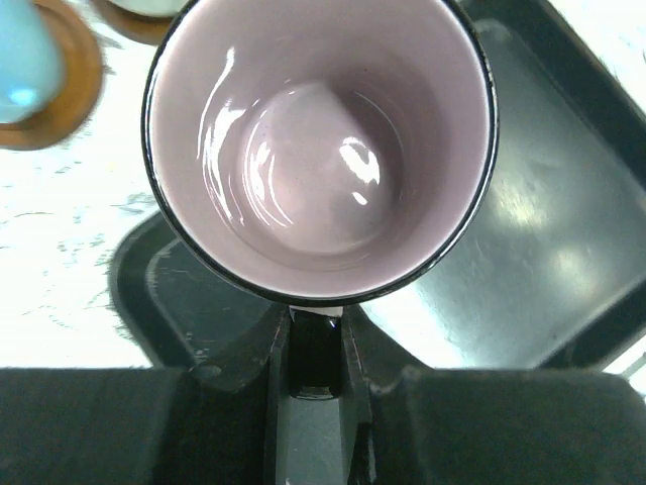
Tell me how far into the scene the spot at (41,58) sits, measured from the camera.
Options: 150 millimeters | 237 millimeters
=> 237 millimeters
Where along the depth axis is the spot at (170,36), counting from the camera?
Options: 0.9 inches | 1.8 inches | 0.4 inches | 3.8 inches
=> 3.8 inches
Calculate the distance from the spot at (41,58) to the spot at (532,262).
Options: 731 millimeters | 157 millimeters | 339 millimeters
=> 339 millimeters
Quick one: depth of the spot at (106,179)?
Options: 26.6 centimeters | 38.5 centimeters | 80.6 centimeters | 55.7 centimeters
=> 26.6 centimeters
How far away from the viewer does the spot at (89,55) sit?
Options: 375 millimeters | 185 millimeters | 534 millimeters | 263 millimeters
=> 263 millimeters
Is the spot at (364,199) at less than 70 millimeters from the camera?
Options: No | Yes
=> No
